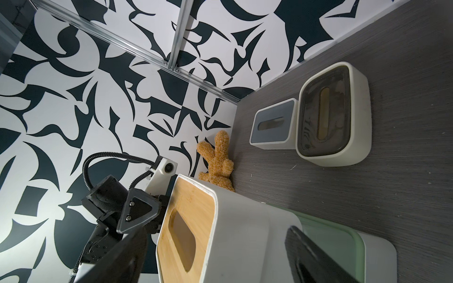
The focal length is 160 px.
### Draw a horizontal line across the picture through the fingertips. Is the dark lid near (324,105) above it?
yes

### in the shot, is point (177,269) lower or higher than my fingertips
lower

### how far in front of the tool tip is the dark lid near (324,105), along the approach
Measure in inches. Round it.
about 11 in

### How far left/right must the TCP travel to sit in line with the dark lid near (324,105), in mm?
right: 229 mm

